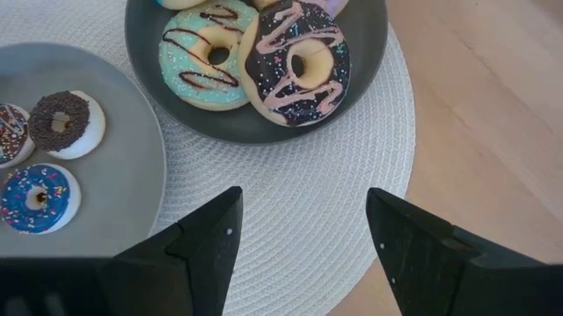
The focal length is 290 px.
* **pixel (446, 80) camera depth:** 230 millimeters
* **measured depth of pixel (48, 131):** 201 millimeters
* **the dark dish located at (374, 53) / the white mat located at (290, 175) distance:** 113 millimeters
